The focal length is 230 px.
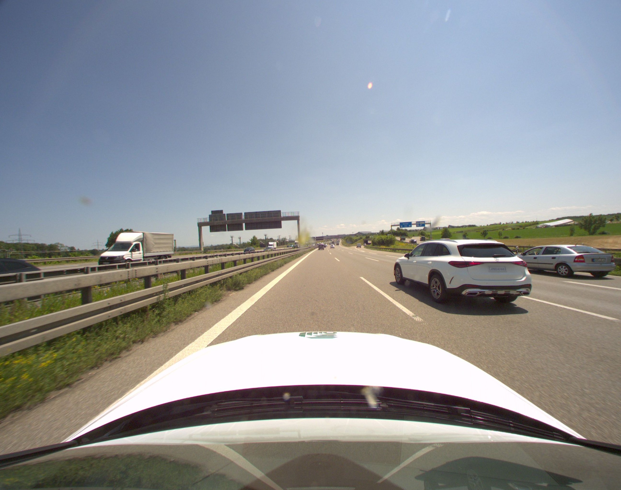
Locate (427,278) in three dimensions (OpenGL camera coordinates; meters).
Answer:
(3.18, -0.98, -6.58)

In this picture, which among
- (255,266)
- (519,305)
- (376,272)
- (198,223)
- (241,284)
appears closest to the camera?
(519,305)

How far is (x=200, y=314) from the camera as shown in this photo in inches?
210

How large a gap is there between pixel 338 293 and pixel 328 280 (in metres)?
2.89

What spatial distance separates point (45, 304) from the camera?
168 inches

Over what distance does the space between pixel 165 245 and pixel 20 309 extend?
2361 cm

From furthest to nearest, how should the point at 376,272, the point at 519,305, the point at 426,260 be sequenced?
the point at 376,272 → the point at 426,260 → the point at 519,305

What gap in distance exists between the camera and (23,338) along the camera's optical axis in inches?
103

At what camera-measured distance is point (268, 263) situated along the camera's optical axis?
13.3 m

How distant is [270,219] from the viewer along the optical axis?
179ft

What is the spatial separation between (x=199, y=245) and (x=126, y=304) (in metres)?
57.3

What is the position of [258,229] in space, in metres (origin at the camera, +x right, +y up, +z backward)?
(-13.67, 3.31, -56.07)

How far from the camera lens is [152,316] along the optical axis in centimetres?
458

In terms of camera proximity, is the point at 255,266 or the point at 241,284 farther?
the point at 255,266

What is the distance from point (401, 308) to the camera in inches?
224

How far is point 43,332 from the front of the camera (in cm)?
281

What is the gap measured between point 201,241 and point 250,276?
52934 millimetres

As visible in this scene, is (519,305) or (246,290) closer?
(519,305)

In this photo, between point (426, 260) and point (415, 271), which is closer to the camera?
point (426, 260)

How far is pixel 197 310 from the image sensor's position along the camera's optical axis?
5.47 meters

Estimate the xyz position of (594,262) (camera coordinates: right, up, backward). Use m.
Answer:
(11.03, -0.75, -9.17)

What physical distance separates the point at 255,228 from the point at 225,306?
51.9 m

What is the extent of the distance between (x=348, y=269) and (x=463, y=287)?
1020 cm
